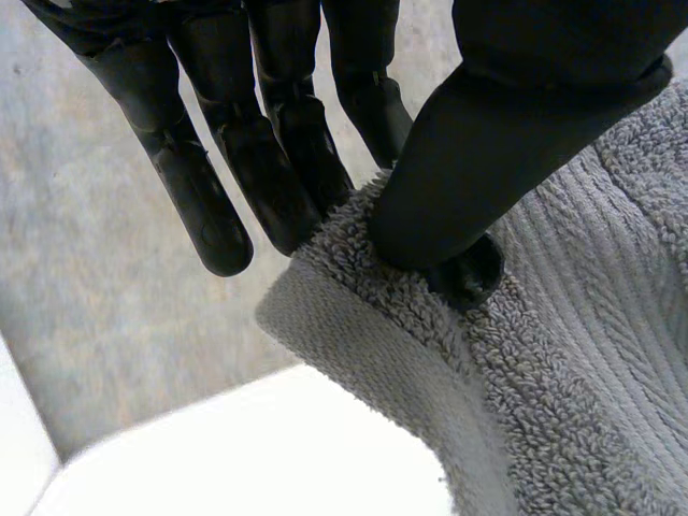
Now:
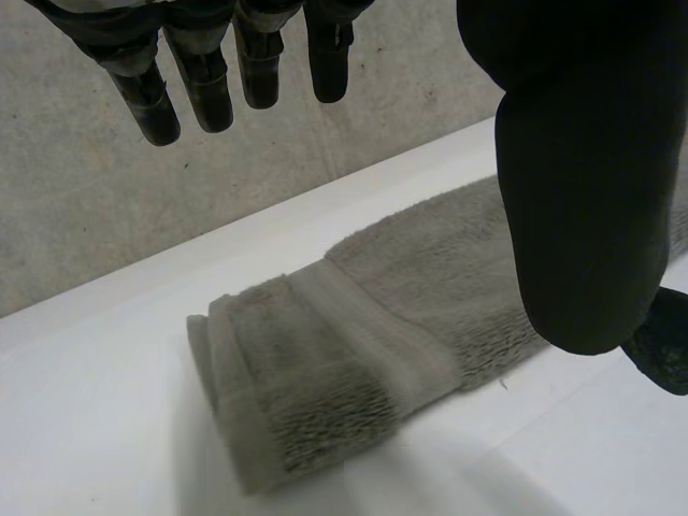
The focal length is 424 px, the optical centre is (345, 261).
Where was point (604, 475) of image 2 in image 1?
out of view
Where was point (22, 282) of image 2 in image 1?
[135, 400]
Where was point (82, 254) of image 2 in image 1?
[191, 376]
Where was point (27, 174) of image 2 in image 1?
[157, 302]
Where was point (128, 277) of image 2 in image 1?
[234, 409]
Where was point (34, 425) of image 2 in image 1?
out of view
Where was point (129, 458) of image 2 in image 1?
out of view
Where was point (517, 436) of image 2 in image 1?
out of view
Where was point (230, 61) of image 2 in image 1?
hidden
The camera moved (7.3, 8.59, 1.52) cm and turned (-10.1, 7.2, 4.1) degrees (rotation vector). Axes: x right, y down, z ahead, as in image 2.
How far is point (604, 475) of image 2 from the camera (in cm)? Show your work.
Match in image 1: out of view, so can't triangulate
Depth by eye: about 21.1 cm
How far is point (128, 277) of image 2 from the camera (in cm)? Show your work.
Match in image 1: (234, 409)
Lens distortion: small
With the camera's turn undone = (234, 409) rotated by (10.1, -7.2, -4.1) degrees = (190, 343)
Shift in y = 343 - 277 = 66 px
Pixels from centre = 343 - 261 = 82 px
Depth = (focal length * move down - pixels from centre * move ahead) / shift = (424 * 8.59 - 82 * 1.52) / 66 = (3642.16 - 124.64) / 66 = 3517.52 / 66 = 53.3 cm
